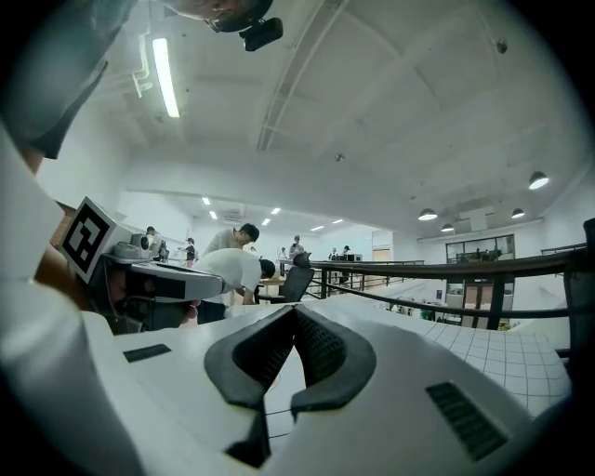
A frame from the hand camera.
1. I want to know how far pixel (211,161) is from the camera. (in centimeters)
245.1 cm
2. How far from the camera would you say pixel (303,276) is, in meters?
1.440 m
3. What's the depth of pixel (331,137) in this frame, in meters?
2.611 m
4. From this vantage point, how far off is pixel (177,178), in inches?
85.4 in
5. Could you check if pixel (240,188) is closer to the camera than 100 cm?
no
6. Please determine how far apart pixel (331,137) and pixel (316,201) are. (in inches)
58.3 in
